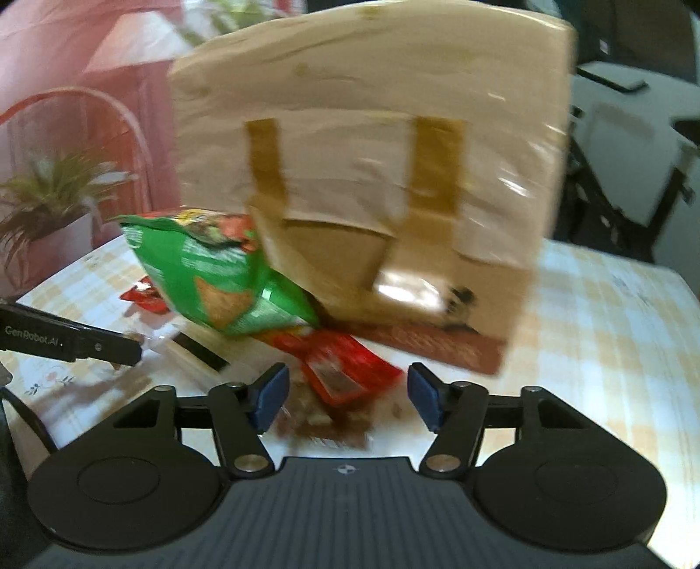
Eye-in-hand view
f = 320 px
The camera depth at the spot at pixel 96,268 is 37.0 cm.
Out of the spot at pixel 321,196 and the spot at pixel 361,153, the one further from the camera is the spot at pixel 321,196.
The distance separating the spot at pixel 185,55 and the spot at pixel 96,268 is roughly 33.2 cm.
Of the pair the spot at pixel 590,203 and the spot at pixel 136,288, the one farther out is the spot at pixel 590,203.
Looking at the spot at pixel 185,55 and the spot at pixel 551,243, what sits nearer the lens is the spot at pixel 185,55.
